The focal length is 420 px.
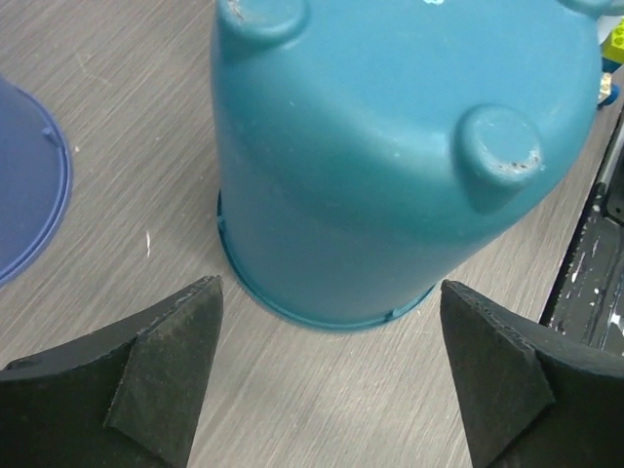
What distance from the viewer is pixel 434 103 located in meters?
0.167

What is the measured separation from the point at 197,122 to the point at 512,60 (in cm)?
34.7

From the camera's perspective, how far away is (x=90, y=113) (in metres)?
0.443

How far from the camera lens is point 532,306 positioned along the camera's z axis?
0.428 meters

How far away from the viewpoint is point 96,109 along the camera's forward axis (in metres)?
0.445

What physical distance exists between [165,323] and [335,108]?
102 millimetres

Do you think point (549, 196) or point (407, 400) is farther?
point (549, 196)

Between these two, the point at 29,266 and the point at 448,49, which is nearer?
the point at 448,49

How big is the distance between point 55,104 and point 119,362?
451mm

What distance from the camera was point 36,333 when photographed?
37.2cm

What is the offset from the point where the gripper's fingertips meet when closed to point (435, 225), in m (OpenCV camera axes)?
(0.047, -0.022, 0.031)

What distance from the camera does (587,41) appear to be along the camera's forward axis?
19.3 cm

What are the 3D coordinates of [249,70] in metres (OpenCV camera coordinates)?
(-0.025, -0.066, 0.172)

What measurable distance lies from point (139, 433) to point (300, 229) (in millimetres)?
134

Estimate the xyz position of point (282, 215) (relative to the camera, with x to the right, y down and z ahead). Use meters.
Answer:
(-0.014, -0.009, 0.211)

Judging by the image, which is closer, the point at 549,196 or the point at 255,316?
the point at 255,316

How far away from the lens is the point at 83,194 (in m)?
0.415

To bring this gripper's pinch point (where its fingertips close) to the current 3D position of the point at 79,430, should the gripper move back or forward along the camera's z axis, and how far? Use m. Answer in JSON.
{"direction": "back", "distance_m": 0.080}

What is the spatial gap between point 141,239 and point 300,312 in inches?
6.59

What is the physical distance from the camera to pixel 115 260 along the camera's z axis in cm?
39.8

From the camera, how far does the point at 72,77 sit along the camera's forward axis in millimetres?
454

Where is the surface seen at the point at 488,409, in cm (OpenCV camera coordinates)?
(4.4, 4.3, 10.0)

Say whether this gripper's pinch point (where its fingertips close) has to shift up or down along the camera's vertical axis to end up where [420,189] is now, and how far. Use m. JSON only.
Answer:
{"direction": "up", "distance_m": 0.037}

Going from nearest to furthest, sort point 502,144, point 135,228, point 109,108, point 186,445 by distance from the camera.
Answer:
point 186,445 → point 502,144 → point 135,228 → point 109,108

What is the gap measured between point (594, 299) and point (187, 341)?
18.43 inches

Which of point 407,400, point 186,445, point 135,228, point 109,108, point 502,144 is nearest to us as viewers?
point 186,445

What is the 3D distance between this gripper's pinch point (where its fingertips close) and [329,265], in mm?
92
